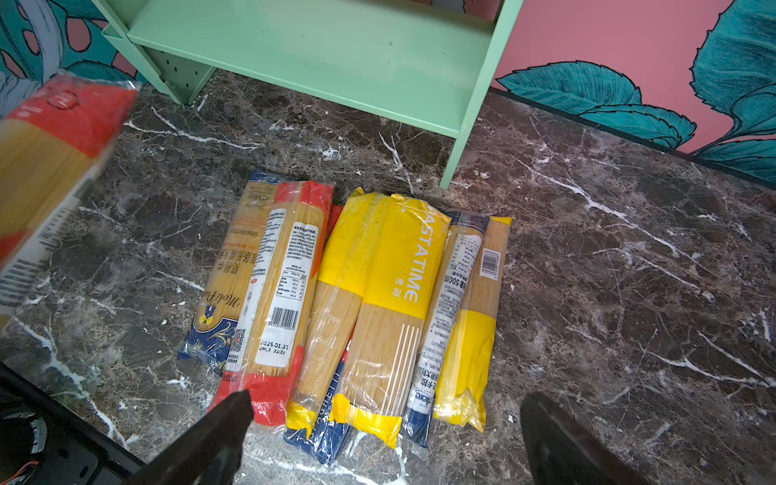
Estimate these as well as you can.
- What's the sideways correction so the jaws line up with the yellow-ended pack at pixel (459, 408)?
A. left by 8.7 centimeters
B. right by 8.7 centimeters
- B. right by 8.7 centimeters
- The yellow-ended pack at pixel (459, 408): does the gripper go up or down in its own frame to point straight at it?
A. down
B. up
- A. down
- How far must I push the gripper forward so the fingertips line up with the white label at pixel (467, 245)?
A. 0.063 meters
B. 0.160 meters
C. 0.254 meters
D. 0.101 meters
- C. 0.254 meters
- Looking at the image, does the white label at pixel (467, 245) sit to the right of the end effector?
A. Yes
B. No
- A. Yes
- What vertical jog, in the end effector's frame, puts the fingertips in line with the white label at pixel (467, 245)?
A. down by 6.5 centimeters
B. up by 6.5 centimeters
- A. down by 6.5 centimeters
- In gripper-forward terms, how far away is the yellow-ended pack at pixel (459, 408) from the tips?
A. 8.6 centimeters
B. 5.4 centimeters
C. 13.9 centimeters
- C. 13.9 centimeters
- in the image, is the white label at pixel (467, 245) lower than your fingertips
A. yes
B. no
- B. no
